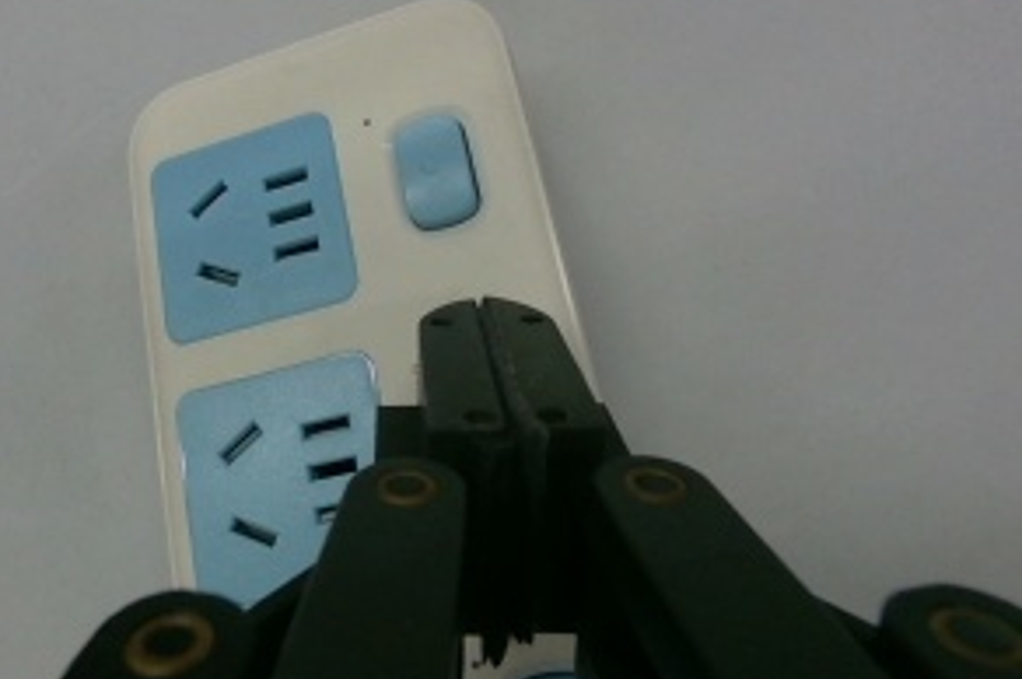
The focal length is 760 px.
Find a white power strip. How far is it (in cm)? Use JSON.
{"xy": [348, 292], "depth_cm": 11.9}
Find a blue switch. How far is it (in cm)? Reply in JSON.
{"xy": [439, 176], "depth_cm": 11.8}
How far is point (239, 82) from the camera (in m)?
0.133
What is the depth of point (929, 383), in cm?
12.2
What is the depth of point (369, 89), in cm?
12.6
